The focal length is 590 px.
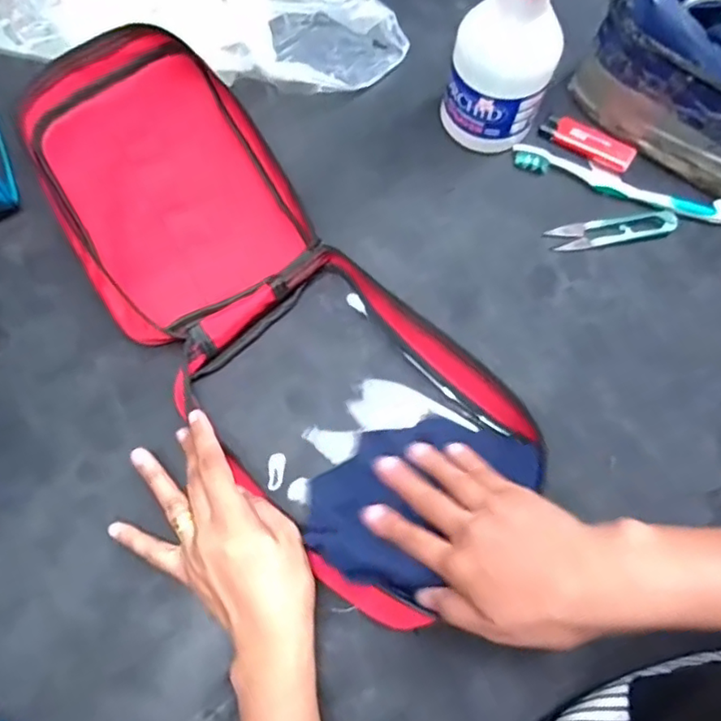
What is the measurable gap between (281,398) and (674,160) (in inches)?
14.89

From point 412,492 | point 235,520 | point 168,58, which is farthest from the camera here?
point 168,58

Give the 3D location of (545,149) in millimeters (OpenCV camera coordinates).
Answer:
(158, -180, 512)

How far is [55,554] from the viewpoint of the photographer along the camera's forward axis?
1.304 ft

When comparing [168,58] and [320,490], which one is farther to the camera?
[168,58]

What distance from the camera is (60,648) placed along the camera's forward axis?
1.237ft

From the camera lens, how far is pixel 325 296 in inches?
17.91

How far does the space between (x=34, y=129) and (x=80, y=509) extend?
312 mm

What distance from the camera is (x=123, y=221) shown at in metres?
0.476

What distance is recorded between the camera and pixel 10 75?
0.551 m

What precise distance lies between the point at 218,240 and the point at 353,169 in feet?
0.418

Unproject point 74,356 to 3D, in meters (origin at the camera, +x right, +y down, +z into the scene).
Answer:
(-0.218, -0.003, 0.445)

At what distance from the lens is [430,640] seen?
0.385 meters

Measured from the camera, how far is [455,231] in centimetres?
48.5

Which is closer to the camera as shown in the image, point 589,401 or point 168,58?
point 589,401

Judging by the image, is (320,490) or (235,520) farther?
(320,490)

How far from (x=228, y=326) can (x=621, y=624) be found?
0.983 feet

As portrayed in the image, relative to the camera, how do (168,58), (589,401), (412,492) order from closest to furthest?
(412,492) < (589,401) < (168,58)

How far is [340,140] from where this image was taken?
1.652 feet

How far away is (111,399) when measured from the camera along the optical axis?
43.5 cm

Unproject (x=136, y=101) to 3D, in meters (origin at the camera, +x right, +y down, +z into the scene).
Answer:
(-0.187, -0.216, 0.490)

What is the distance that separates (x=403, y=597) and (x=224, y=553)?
11.3 centimetres

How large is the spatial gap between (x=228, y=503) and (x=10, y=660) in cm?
17.7
